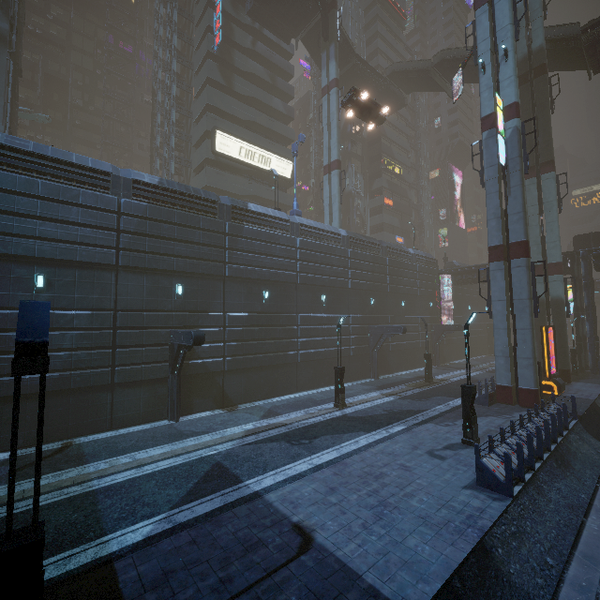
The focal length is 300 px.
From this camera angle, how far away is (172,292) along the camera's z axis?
17328mm

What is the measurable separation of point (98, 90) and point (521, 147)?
61.4 meters

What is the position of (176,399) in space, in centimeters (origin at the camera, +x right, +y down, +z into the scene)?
(-666, 539, 1620)

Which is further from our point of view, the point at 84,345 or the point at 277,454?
the point at 84,345

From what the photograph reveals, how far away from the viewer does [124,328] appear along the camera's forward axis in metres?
15.6

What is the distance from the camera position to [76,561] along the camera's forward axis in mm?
6730

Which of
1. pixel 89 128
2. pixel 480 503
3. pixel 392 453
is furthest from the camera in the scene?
pixel 89 128

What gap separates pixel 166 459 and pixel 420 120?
7607cm

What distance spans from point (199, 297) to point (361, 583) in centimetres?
1546

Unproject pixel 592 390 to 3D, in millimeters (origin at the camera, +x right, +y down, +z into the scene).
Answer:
(21973, 6785, 22500)

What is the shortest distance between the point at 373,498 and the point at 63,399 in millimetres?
14109

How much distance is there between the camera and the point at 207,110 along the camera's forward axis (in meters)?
33.0

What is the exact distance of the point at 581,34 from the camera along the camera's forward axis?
26.1 meters

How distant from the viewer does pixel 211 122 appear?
3203 cm

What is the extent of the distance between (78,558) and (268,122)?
4097cm

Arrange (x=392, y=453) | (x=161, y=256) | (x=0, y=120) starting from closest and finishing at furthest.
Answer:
(x=392, y=453) < (x=161, y=256) < (x=0, y=120)

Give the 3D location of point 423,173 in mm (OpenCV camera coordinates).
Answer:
(26210, -26808, 63781)

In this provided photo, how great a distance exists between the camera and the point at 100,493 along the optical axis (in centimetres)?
941

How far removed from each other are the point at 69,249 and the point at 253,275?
396 inches

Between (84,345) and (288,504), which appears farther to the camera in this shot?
(84,345)

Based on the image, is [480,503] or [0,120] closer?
[480,503]

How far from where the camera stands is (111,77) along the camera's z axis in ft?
166

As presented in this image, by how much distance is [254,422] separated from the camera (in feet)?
52.5
